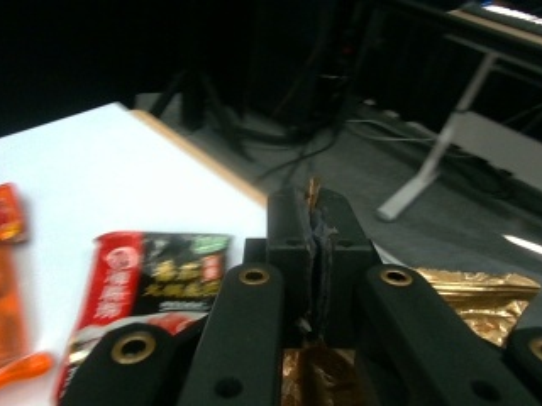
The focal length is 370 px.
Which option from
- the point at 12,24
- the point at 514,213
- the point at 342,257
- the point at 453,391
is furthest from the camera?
the point at 514,213

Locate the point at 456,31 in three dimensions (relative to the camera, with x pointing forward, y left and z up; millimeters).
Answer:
(858, -432, 401)

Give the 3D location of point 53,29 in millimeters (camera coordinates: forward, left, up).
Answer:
(1103, 664, 529)

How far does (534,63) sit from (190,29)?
1.131 m

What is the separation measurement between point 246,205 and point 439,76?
5.870 ft

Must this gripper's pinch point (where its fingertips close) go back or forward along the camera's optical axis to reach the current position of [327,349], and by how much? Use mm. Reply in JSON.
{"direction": "back", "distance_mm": 24}

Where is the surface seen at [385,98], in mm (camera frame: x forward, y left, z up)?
(2144, -664, 606)

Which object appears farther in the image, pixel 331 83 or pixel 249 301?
pixel 331 83

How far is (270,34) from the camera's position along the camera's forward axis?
51.80 inches

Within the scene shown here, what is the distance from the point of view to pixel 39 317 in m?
0.353

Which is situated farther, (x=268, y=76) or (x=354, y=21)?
(x=354, y=21)

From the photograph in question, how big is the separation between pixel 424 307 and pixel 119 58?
4.975 ft

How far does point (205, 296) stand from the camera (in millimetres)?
379

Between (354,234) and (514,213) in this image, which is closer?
(354,234)

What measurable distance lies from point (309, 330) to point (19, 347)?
13.43 inches

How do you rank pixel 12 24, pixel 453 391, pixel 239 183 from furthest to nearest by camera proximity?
pixel 12 24
pixel 239 183
pixel 453 391

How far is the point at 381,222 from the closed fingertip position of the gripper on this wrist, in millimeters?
1445

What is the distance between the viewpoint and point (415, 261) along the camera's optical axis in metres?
1.366

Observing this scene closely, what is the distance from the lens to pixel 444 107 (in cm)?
197.8

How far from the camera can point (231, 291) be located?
0.069 meters

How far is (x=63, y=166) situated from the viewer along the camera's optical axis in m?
0.510

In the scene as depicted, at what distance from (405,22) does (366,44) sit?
659mm

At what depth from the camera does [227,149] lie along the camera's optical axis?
5.467 feet

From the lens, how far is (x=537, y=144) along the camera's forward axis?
135.4 cm

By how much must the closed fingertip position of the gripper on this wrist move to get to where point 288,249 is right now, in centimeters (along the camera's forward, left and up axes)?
(-3.1, 0.4, -0.2)

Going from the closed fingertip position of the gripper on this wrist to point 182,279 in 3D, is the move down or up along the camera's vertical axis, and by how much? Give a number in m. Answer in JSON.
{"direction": "down", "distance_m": 0.075}

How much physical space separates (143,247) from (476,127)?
1469mm
